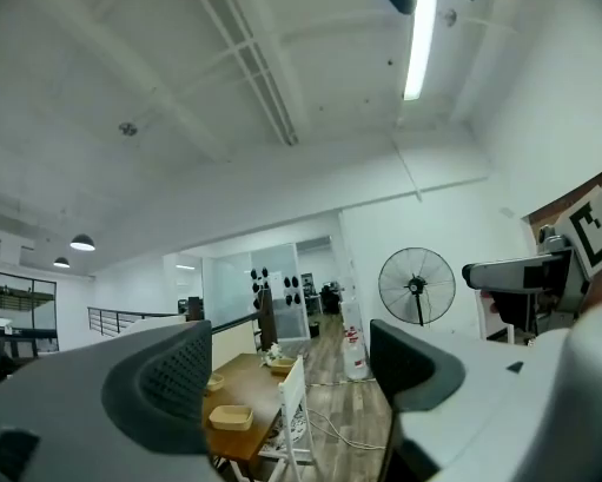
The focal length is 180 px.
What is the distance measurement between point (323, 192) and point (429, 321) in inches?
76.91

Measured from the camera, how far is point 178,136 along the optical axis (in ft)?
7.11

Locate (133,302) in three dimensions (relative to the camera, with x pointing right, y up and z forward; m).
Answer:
(-4.048, -1.536, 3.211)

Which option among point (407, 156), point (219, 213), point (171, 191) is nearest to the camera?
point (407, 156)

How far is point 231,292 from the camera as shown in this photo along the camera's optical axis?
4474 mm

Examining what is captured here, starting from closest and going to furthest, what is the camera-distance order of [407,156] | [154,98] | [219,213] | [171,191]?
[154,98] < [407,156] < [219,213] < [171,191]

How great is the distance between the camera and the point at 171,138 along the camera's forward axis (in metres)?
2.15

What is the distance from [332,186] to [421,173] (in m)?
1.22

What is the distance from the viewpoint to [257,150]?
2729 mm

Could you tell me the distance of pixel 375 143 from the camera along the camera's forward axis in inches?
89.76

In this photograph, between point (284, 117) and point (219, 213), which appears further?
point (219, 213)

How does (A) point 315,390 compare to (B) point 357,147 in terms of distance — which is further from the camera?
(B) point 357,147

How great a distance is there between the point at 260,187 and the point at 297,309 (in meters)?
2.86

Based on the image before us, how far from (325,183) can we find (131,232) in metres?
4.48

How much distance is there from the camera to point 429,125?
2091 mm

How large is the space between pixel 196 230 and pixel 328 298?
506.3 cm

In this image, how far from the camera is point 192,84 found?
1.47 metres

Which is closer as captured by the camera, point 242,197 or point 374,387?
point 374,387

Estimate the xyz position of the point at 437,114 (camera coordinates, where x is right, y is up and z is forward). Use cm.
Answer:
(212.4, 191.4, 199.1)

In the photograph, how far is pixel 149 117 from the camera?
165.9cm

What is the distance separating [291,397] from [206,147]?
10.284ft

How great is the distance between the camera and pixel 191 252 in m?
4.05

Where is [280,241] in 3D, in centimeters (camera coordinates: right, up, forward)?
(-49.4, -0.1, 436.7)
